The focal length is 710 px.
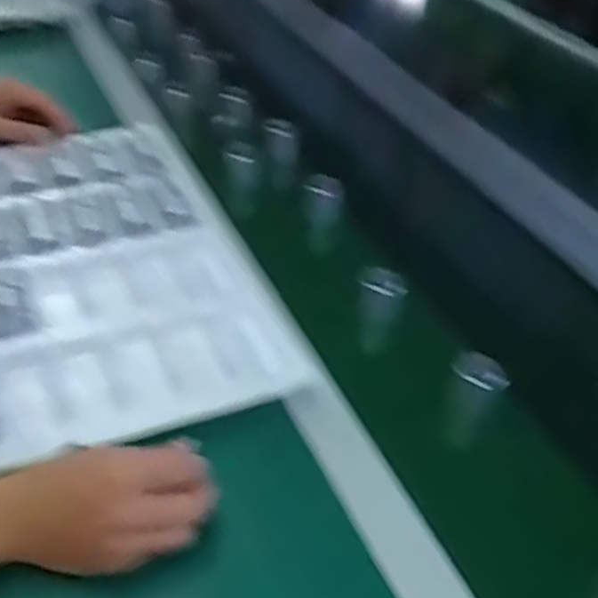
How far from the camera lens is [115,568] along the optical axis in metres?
0.40

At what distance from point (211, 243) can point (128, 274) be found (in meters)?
0.08

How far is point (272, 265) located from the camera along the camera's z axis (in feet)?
2.51

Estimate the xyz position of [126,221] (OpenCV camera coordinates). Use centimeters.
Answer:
(-16.4, -6.9, 67.6)

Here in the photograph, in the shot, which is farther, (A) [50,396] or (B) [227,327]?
(B) [227,327]

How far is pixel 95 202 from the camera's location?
2.284 feet

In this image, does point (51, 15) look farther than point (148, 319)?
Yes

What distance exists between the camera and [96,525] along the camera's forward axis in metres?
0.38

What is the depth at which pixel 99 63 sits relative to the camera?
1.14 m

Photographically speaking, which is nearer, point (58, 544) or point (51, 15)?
point (58, 544)

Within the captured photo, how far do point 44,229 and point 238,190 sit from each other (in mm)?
208

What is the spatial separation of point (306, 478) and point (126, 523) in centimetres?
13.9

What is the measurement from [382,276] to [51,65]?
0.74 metres

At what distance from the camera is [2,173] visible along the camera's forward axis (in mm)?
727

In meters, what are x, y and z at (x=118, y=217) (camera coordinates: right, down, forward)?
(-0.172, -0.074, 0.680)

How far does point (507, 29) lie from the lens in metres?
1.57

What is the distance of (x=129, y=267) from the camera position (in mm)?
640

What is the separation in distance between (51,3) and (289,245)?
0.61 meters

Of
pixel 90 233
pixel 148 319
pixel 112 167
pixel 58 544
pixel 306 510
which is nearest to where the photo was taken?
pixel 58 544

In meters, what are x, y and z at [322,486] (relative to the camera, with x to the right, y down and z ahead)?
(0.015, 0.131, 0.480)

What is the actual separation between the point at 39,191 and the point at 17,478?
397 millimetres

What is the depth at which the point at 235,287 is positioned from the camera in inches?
24.40

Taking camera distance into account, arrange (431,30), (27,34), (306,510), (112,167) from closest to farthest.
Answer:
(306,510), (112,167), (27,34), (431,30)
